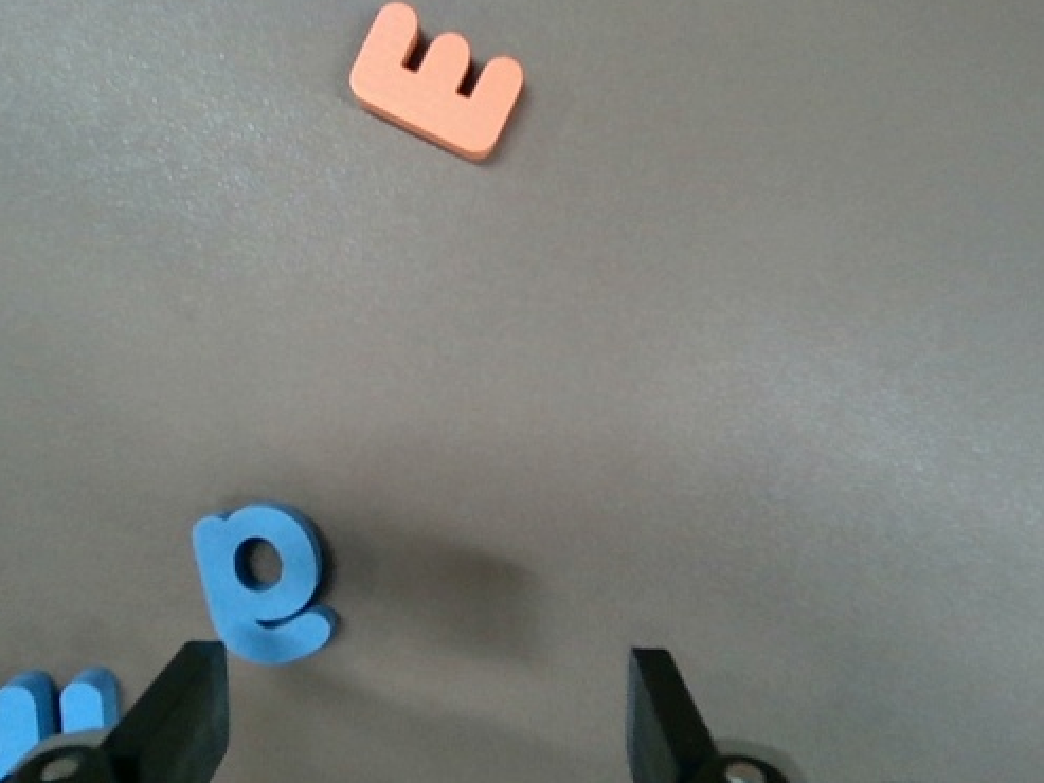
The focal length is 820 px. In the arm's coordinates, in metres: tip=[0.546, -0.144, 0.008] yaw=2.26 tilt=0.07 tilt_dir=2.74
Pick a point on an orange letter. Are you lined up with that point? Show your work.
Orange letter: at (439, 79)
Where the gripper would land: (427, 668)
Offset right in the image: about 0.005 m
Offset up in the image: about 0.123 m
Image right, in the arm's axes = (cos(yaw), sin(yaw)) = (cos(2.26), sin(2.26)) = (-0.636, 0.772)
Image up, in the arm's axes = (-sin(yaw), cos(yaw)) = (-0.772, -0.636)
Move = offset right * image right + offset up * image up = 0.005 * (-0.636, 0.772) + 0.123 * (-0.772, -0.636) = (-0.098, -0.074) m
New position = tip + move = (0.546, -0.144) + (-0.098, -0.074) = (0.448, -0.218) m
Length of the move = sqrt((-0.098)^2 + (-0.074)^2) = 0.123 m
Lined up (within 0.02 m)? 0.123 >= 0.02, so no
